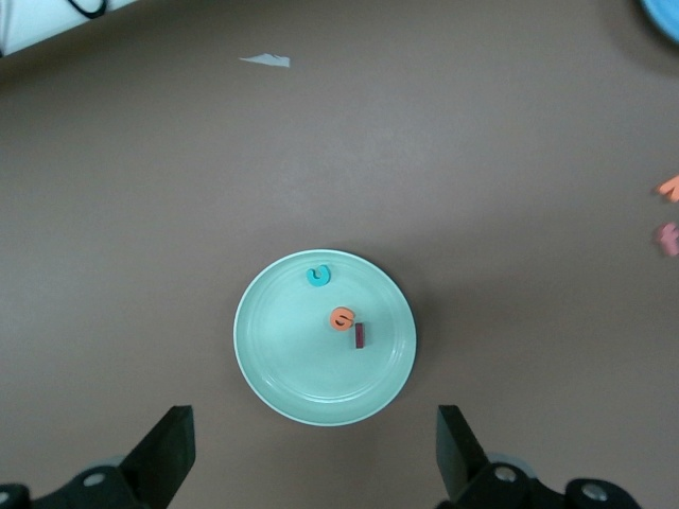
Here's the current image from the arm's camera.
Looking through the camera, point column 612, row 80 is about 16.1 inches away.
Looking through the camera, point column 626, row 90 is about 16.1 inches away.
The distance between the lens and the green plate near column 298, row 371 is 18.4 inches.
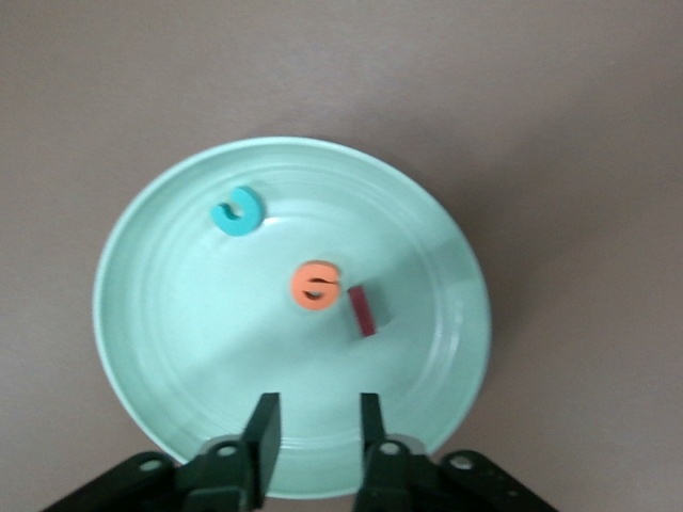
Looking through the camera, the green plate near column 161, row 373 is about 8.9 inches away.
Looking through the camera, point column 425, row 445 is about 8.8 inches away.
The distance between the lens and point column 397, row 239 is 8.1 inches.
